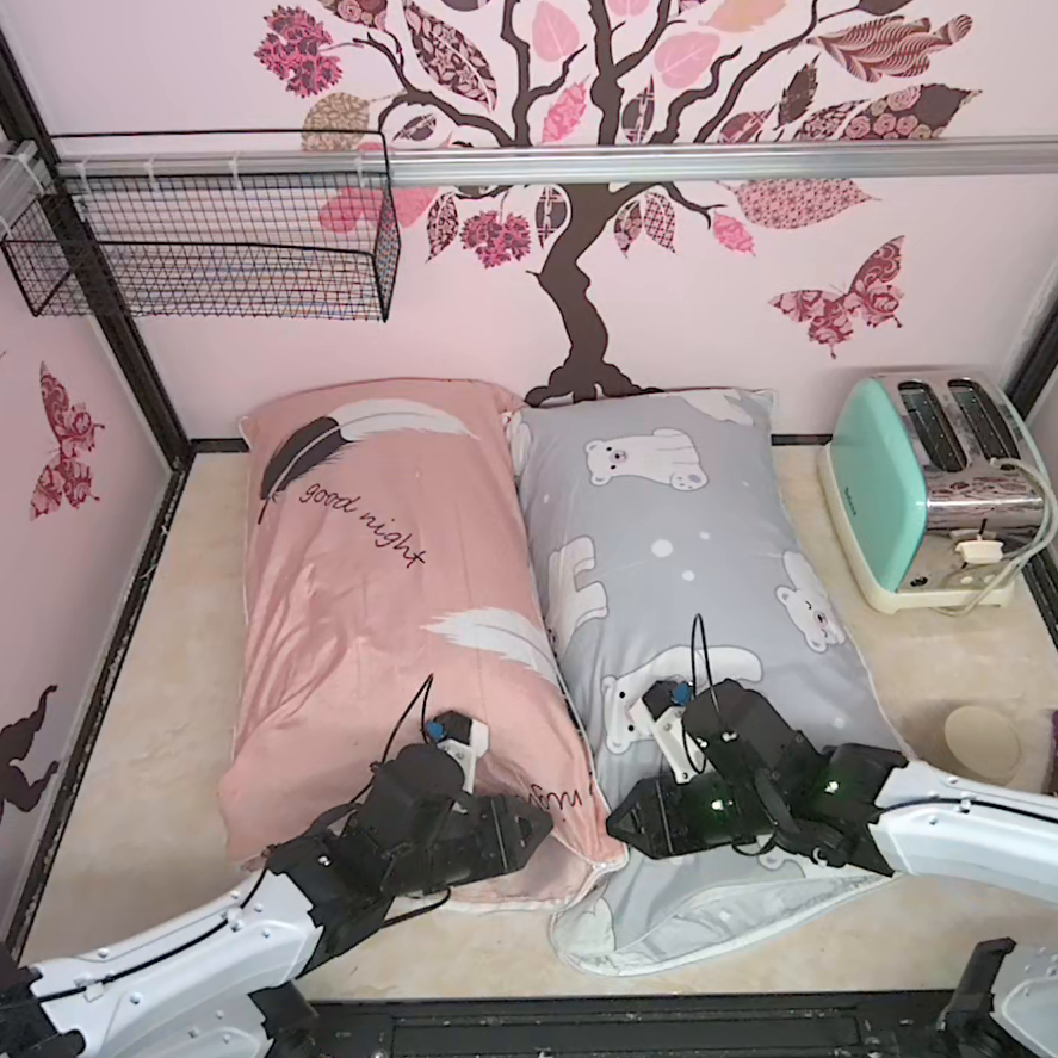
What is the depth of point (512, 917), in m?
0.829
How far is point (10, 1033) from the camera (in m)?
0.460
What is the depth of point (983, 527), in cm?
94.6
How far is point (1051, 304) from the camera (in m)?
1.115
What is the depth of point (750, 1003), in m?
0.785
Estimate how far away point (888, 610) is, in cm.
103.5
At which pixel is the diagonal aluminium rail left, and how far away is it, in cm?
(7, 187), 84.6 cm
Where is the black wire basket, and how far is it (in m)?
(270, 230), 0.980 m
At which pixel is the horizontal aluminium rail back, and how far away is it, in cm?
(239, 162), 92.7 cm
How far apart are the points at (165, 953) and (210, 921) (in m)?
0.038
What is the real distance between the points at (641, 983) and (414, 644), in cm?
38.0
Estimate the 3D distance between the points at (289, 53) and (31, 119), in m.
0.275
